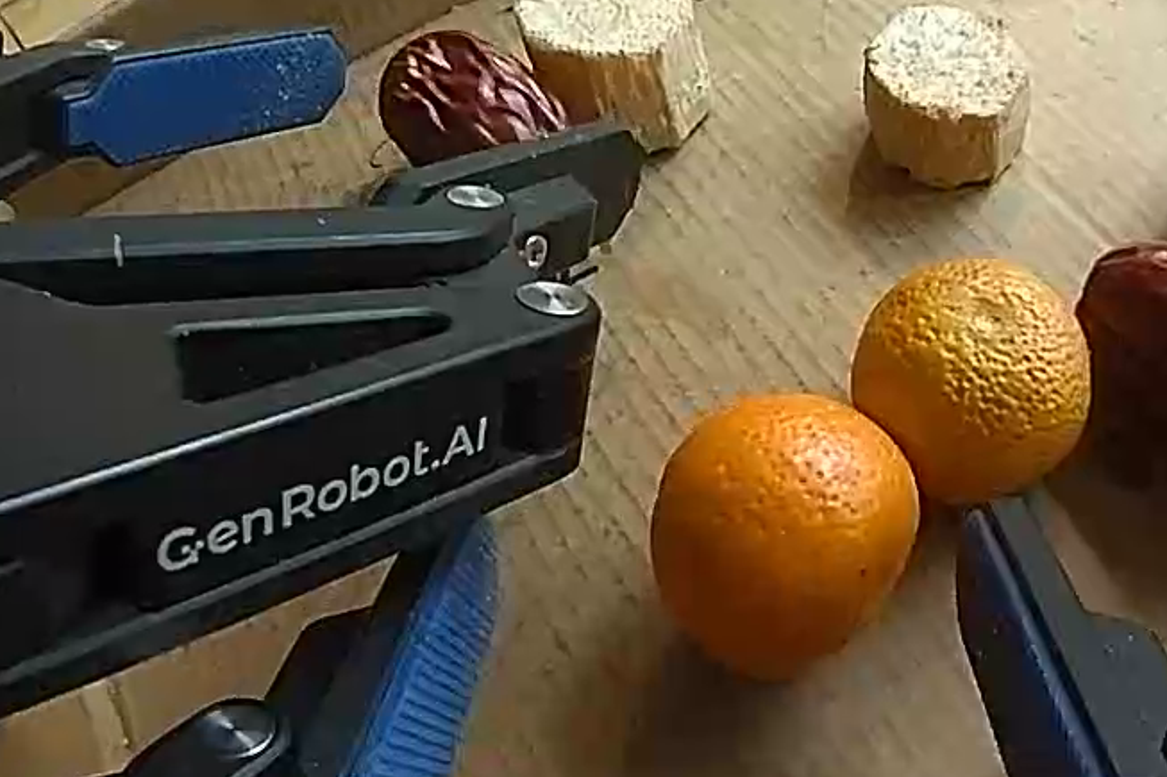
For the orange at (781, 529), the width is 0.031 m.
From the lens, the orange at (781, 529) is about 0.123 m away.
